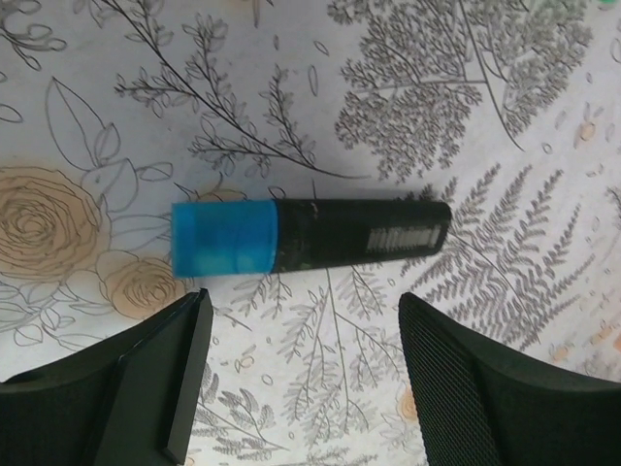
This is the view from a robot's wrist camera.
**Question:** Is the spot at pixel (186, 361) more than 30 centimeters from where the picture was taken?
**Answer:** No

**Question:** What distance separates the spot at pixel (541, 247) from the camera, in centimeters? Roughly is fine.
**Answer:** 21 centimeters

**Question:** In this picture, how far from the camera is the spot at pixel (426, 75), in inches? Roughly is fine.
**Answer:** 6 inches

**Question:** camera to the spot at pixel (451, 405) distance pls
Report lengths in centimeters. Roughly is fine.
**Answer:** 9 centimeters

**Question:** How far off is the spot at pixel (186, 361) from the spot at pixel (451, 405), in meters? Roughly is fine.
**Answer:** 0.07 meters

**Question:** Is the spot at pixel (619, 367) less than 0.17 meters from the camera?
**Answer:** No

